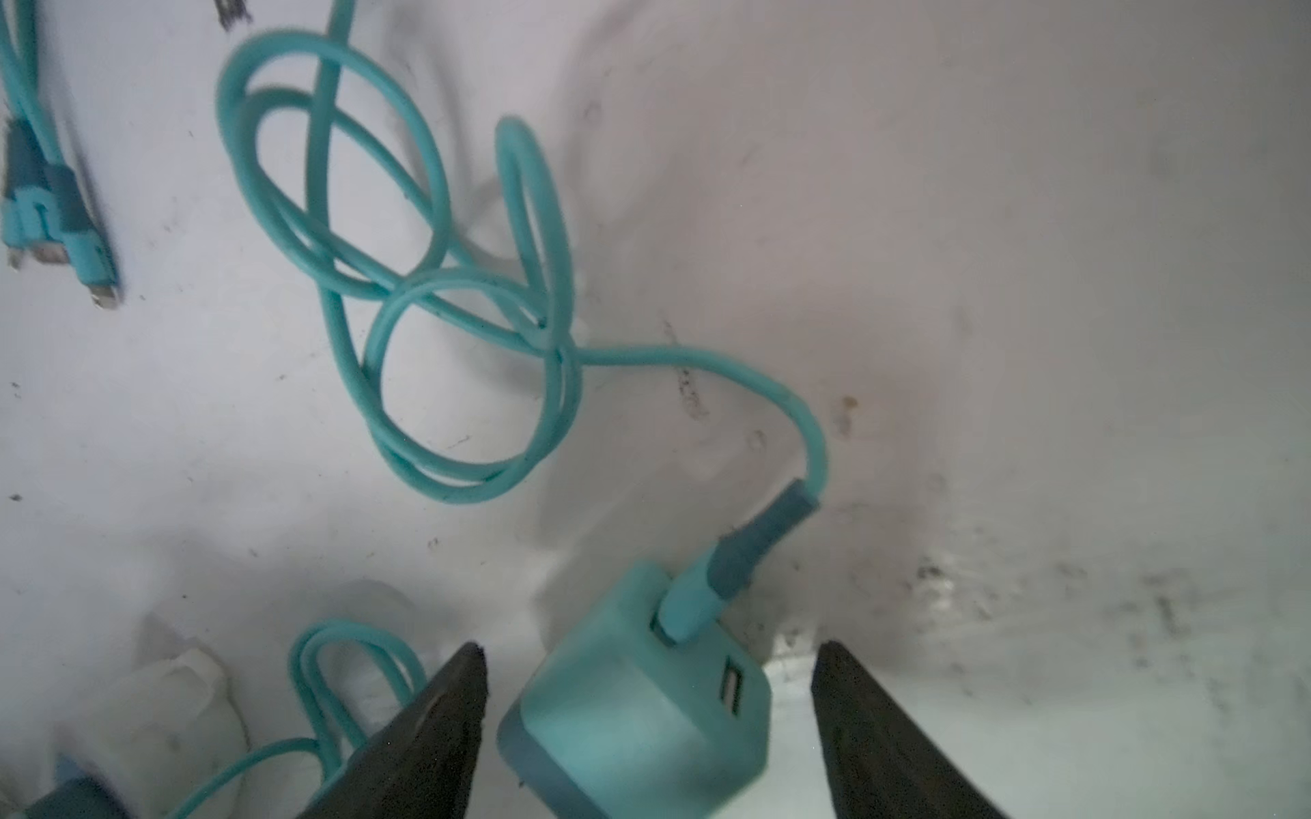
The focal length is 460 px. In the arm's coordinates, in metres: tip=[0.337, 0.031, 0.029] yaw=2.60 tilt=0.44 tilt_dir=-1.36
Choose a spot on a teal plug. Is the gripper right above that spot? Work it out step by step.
Teal plug: pixel (635, 729)
Spot straight below the gripper: (648, 665)
Offset right in the picture: about 0.001 m
Offset up in the picture: about -0.005 m
Picture right, in the arm's axes = (cos(yaw), sin(yaw)) = (cos(2.60), sin(2.60)) = (-0.857, 0.516)
Picture up, in the arm's axes = (-sin(yaw), cos(yaw)) = (-0.516, -0.857)
Move = offset right * picture right + offset up * picture up = 0.001 * (-0.857, 0.516) + (-0.005) * (-0.516, -0.857) = (0.002, 0.005) m
New position = tip + move = (0.337, 0.031) + (0.002, 0.005) = (0.339, 0.036) m
Length of the move = sqrt(0.002^2 + 0.005^2) = 0.005 m
Lined up (within 0.02 m)? 0.005 < 0.02, so yes
